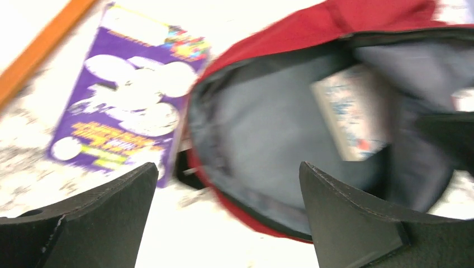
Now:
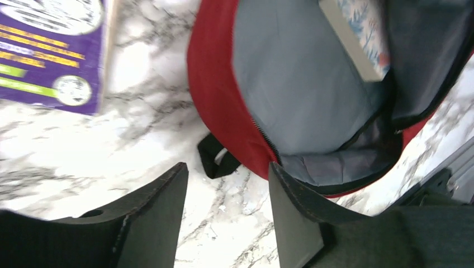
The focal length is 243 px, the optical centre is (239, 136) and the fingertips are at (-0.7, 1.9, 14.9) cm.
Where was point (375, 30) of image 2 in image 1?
[358, 119]
